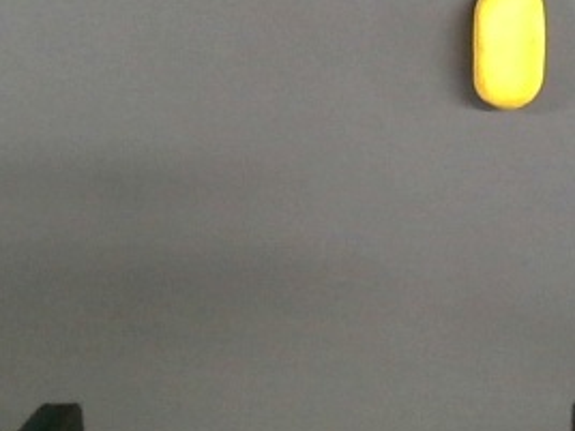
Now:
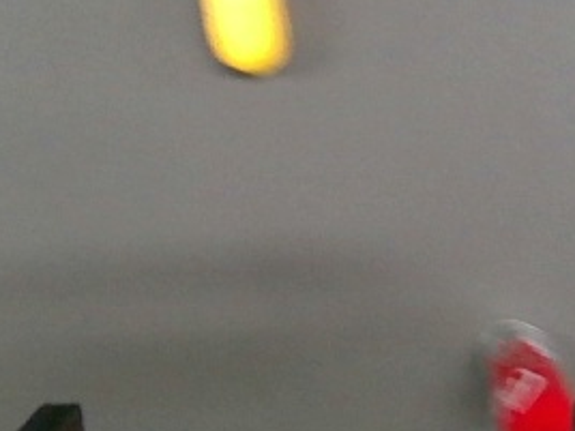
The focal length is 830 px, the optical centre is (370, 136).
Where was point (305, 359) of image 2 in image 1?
[494, 395]
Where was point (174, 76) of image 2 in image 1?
[412, 98]
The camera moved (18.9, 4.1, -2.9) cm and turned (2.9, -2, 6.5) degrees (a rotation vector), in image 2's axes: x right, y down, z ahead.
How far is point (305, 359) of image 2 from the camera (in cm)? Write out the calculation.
In image 1: (494, 395)
Lens distortion: small
With the camera's turn undone = (494, 395) rotated by (-2.9, 2, -6.5) degrees = (558, 426)
Parallax in x = 558 - 305 = 253 px
Pixels from centre = 558 - 370 = 188 px
Depth = (focal length · move right - pixels from centre · move ahead) / parallax = (830 · 18.9 - 188 · (-2.9)) / 253 = (15687 - (-545.2)) / 253 = 16232.2 / 253 = 64.2 cm
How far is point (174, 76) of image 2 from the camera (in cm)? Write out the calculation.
In image 1: (412, 98)
Lens distortion: small
With the camera's turn undone = (412, 98) rotated by (-2.9, 2, -6.5) degrees = (439, 134)
Parallax in x = 439 - 174 = 265 px
Pixels from centre = 439 - 370 = 69 px
Depth = (focal length · move right - pixels from centre · move ahead) / parallax = (830 · 18.9 - 69 · (-2.9)) / 265 = (15687 - (-200.1)) / 265 = 15887.1 / 265 = 60.0 cm
